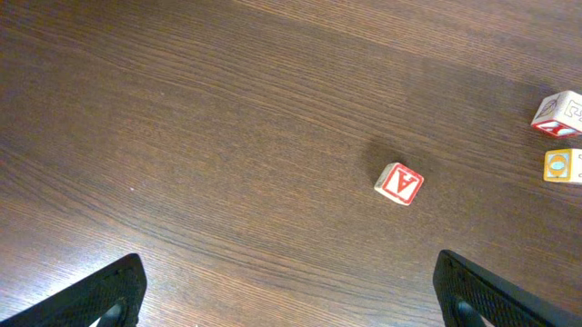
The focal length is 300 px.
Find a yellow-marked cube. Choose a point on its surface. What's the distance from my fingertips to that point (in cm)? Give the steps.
Where the fingertips would meet: pixel (288, 268), depth ≈ 9.5 cm
Yellow-marked cube: pixel (562, 163), depth ≈ 27.2 cm
Ahead = object depth - fingertip depth = 27.2 - 9.5 = 17.7 cm
Right of the fingertips ≈ 25.3 cm
Down from the fingertips ≈ -3.4 cm
Total distance = √(ahead² + right² + down²) = √(17.7² + 25.3² + (-3.4)²) = 31.1 cm
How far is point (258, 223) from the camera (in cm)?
30.6
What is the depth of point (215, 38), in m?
0.322
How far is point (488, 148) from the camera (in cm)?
29.8
